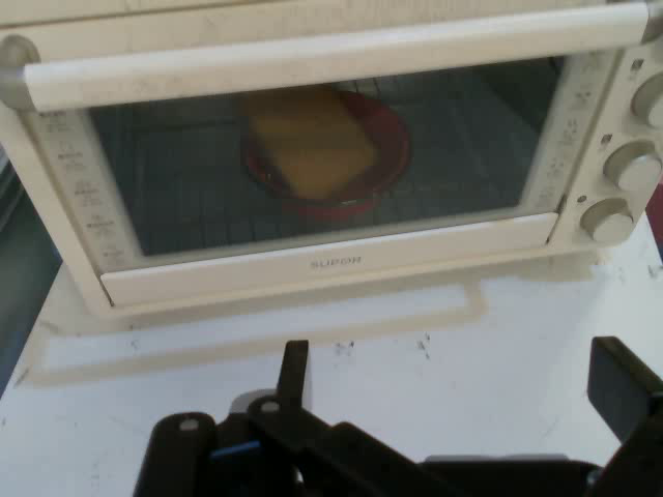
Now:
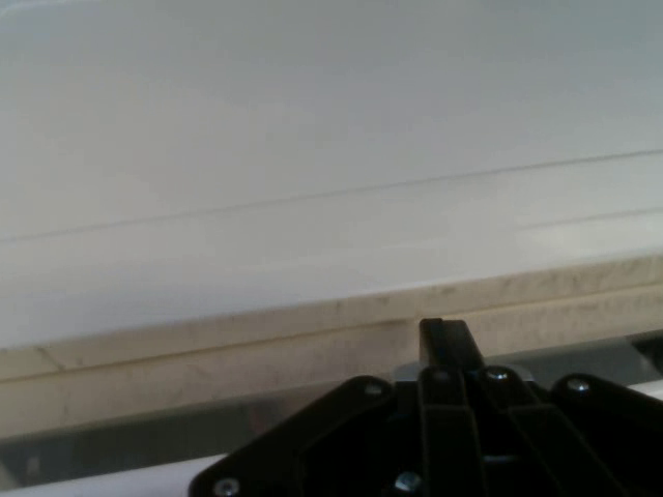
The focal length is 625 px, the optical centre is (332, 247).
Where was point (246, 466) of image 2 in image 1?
on the gripper
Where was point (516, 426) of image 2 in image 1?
on the gripper
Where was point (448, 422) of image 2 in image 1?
on the gripper
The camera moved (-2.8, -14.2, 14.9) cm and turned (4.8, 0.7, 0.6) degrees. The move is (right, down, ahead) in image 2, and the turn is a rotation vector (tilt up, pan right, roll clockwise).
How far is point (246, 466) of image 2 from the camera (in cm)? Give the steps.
Match in image 1: it moves with the camera, so can't triangulate
Depth: about 10.8 cm
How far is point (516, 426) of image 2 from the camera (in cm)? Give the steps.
Match in image 1: it moves with the camera, so can't triangulate
Depth: about 11.1 cm
